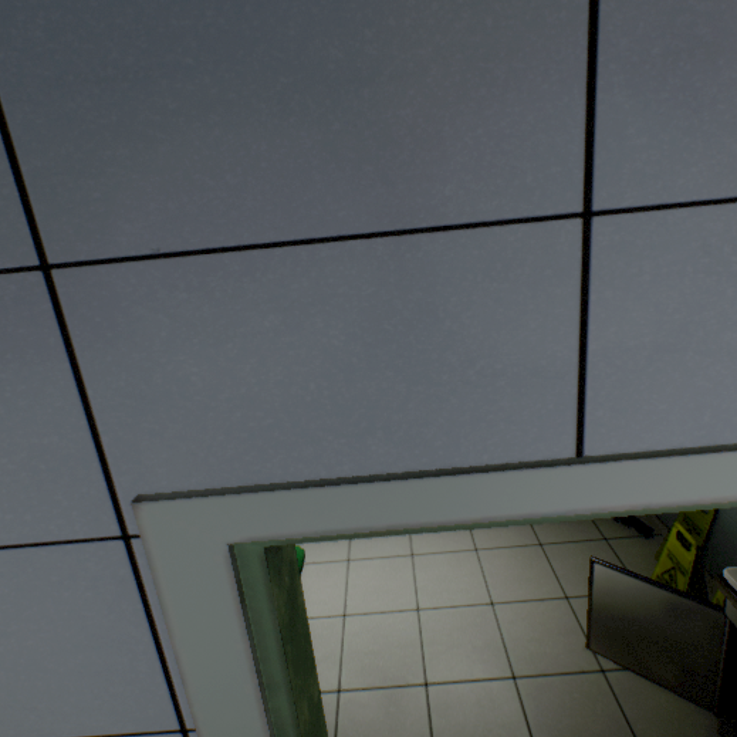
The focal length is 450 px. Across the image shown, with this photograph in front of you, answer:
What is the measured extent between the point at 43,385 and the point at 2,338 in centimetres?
9

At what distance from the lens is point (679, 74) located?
584mm

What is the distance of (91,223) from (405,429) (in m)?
0.58

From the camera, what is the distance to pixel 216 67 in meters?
0.59

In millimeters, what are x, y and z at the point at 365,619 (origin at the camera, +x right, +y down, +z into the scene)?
(-15, 1666, 3160)

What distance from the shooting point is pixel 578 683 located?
8.61 ft

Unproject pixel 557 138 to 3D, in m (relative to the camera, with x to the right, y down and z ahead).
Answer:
(0.27, -0.33, 0.61)

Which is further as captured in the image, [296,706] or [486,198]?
[296,706]

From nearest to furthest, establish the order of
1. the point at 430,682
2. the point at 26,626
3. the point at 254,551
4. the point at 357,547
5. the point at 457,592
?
the point at 254,551, the point at 26,626, the point at 430,682, the point at 457,592, the point at 357,547

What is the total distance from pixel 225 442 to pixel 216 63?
1.87ft

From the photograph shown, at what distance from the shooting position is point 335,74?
592mm

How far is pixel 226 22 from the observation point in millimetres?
572

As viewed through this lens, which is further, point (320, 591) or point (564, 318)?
point (320, 591)

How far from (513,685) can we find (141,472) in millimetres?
2719

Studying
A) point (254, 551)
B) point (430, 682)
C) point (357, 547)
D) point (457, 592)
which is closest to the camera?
point (254, 551)

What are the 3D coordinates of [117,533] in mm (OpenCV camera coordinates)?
(-453, 294, 853)

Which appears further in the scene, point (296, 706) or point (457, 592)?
point (457, 592)

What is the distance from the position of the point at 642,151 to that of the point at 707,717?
9.96 ft

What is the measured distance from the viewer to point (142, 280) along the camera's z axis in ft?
2.27

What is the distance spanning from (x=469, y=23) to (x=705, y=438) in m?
0.75

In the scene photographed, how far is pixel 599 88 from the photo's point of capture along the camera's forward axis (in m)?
0.59

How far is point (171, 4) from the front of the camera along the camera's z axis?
1.86 feet

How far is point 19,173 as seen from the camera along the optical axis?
642 mm
